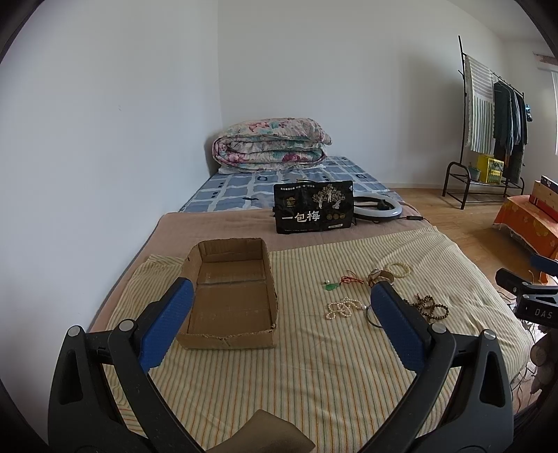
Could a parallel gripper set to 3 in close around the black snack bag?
No
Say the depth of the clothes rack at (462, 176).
59.3 in
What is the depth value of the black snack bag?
24.0 in
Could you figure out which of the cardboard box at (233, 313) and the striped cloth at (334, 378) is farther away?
The cardboard box
